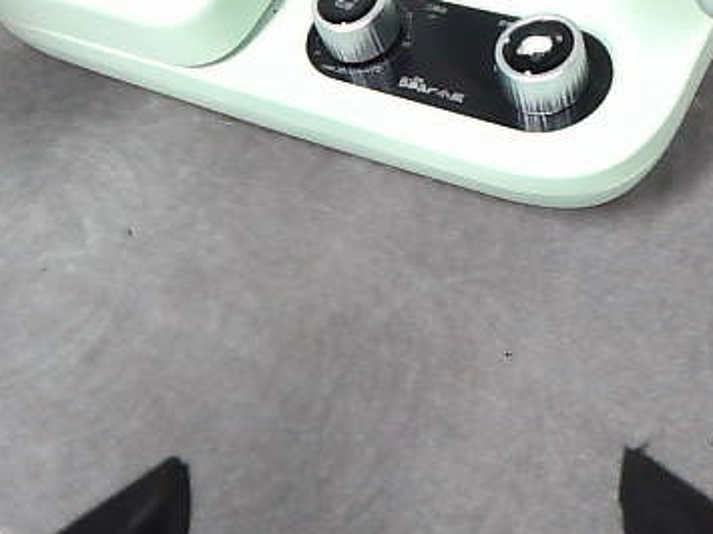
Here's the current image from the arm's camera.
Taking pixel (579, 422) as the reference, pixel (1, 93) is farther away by 18.4 centimeters.
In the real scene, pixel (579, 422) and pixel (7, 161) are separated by 33.3 centimeters, point to point.
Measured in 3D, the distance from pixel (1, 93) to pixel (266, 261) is 21.3 centimeters.
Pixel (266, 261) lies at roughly 41.6 centimeters from the camera.
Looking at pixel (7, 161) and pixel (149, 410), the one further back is pixel (7, 161).
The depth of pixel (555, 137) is 33.5 centimeters.
